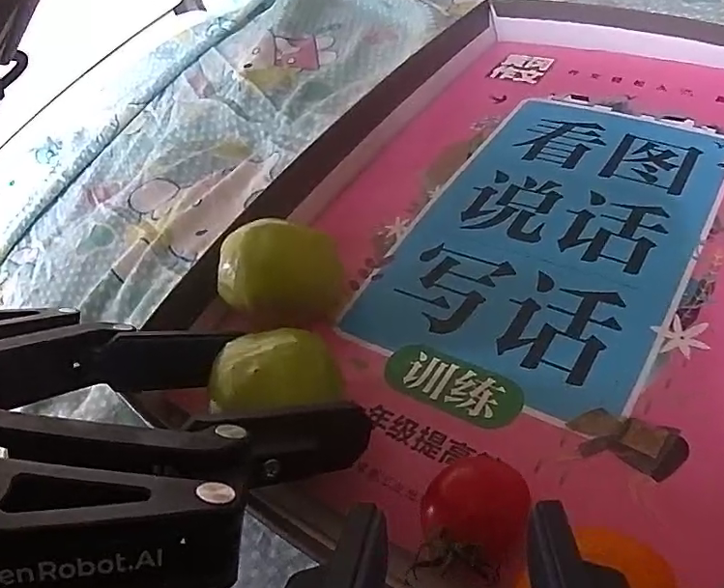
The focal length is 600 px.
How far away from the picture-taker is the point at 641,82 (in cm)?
27.4

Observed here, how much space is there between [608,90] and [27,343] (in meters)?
0.280

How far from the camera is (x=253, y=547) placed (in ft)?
0.605

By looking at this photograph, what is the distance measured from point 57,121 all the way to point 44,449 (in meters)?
0.608

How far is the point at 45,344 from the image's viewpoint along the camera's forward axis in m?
0.156

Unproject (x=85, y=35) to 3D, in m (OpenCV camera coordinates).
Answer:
(-0.575, -0.532, 1.035)

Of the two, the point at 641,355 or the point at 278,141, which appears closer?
the point at 641,355

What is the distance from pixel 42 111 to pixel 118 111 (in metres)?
0.690

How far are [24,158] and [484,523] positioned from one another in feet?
1.973

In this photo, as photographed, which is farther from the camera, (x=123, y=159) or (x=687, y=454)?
(x=123, y=159)

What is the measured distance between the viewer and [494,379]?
0.618 feet

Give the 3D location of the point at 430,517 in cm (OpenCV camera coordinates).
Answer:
(1.7, 5.7, 14.4)

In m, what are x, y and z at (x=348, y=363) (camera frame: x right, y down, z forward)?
(-0.005, 0.025, 0.213)

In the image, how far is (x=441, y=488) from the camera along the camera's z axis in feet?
0.482

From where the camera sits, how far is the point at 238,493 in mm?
99

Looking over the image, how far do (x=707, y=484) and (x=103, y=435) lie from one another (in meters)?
0.154

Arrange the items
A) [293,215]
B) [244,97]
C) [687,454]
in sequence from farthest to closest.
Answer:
[244,97]
[293,215]
[687,454]

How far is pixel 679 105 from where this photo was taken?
25.3 centimetres

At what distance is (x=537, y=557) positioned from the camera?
9.5 centimetres

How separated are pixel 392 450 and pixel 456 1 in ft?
1.215

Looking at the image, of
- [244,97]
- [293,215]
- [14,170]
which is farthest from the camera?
[14,170]

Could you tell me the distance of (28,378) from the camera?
15.1cm

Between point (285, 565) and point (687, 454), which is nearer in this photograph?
point (687, 454)
